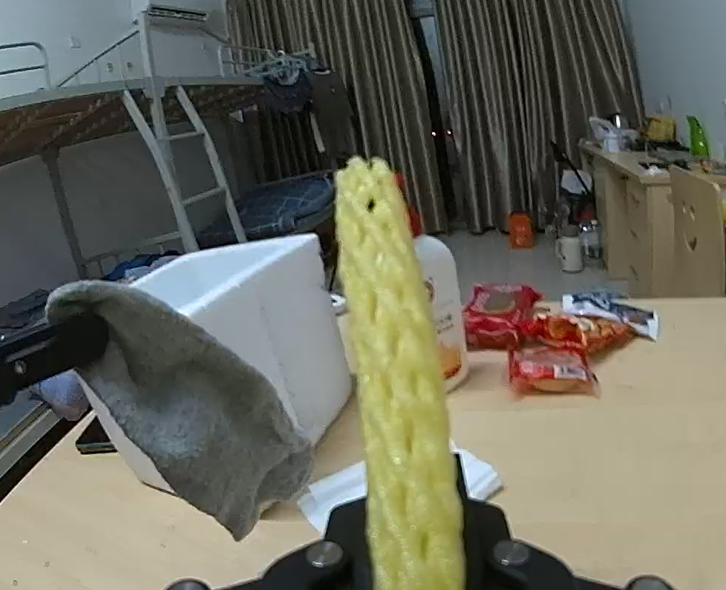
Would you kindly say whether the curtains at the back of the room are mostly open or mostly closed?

Mostly closed

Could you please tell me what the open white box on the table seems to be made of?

Polystyrene foam

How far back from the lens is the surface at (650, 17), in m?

2.13

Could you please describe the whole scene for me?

This looks like a dormitory room with a metal-framed bunk bed on the left, long curtains at the back and a cluttered desk on the right. In the foreground, a light wooden tabletop holds a white box, a white bottle and several mostly red packets. A yellow foam net stands upright in front of the camera, and a grey piece of fabric hangs from a black tool on the left.

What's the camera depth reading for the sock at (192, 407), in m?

0.17

